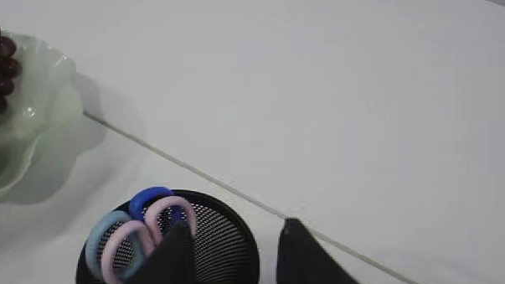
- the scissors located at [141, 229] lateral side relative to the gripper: Left
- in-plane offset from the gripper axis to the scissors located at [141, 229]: 4 centimetres to the left and 4 centimetres down
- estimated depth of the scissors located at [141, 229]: 19 centimetres
